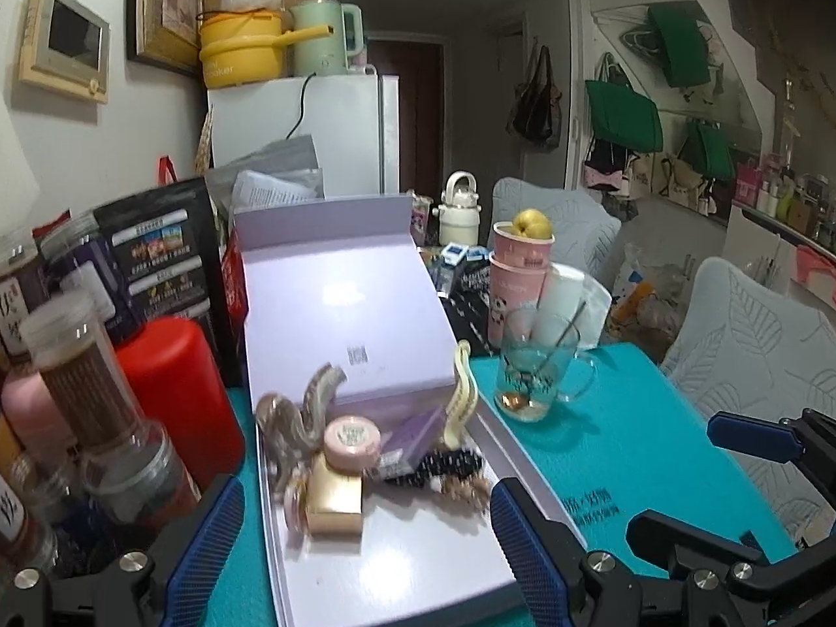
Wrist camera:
Q: If the column index for the red canister were accidentally copied from the pink round compact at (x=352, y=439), would it be too small or too large, with columns numbered left to right?
A: too large
Q: Starting at the middle of the photo, does the path to the red canister head away from or towards the left border?
A: towards
